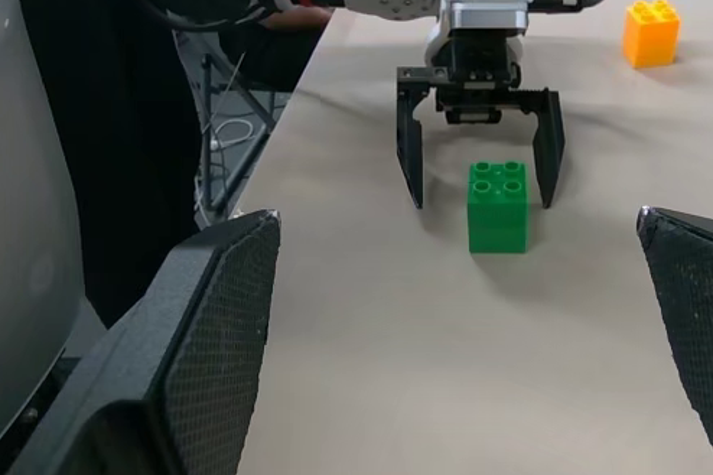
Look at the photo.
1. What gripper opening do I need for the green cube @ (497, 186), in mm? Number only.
29
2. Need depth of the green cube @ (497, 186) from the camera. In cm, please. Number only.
28.8
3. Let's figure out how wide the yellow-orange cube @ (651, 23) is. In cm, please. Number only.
3.7
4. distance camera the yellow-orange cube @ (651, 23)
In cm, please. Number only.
40.9
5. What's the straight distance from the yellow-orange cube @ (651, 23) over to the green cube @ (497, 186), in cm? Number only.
21.1
